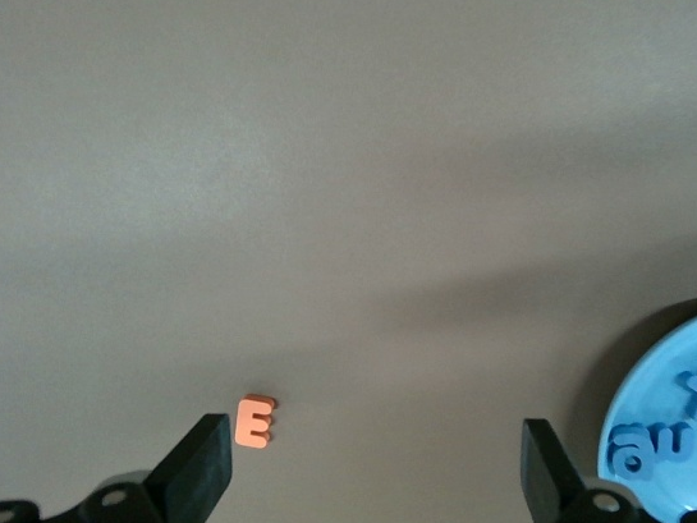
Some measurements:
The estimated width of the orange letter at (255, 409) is 2.0 centimeters.
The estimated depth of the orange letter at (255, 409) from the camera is 30.7 centimeters.
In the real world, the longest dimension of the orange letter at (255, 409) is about 3.5 centimeters.
